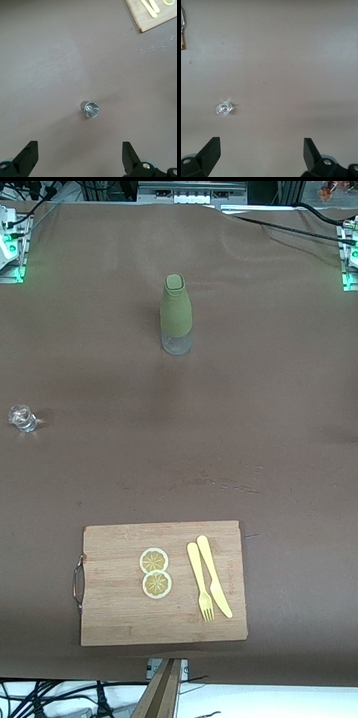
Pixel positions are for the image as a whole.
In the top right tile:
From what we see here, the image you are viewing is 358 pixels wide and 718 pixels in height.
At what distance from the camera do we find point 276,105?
1.968 feet

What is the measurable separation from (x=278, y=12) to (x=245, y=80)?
0.973ft

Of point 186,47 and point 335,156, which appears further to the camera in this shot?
point 335,156

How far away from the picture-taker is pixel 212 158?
0.132 meters

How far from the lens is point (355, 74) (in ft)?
1.899

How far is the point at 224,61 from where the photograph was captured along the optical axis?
57.8 cm

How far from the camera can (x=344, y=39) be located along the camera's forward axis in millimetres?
561

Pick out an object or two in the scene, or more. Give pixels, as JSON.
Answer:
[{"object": "glass", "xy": [224, 108]}]

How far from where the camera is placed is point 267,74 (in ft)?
1.914

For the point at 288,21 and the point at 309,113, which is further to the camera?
the point at 309,113

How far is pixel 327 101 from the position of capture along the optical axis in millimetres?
595

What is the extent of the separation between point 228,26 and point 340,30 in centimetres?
44.0

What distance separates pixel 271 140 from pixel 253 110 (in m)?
0.155

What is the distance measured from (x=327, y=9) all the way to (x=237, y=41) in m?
0.375

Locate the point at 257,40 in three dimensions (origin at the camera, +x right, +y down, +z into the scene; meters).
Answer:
(-0.046, -0.190, 0.565)

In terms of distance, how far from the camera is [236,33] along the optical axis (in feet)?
1.846

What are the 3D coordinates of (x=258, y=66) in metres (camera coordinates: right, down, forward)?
(-0.044, -0.090, 0.579)
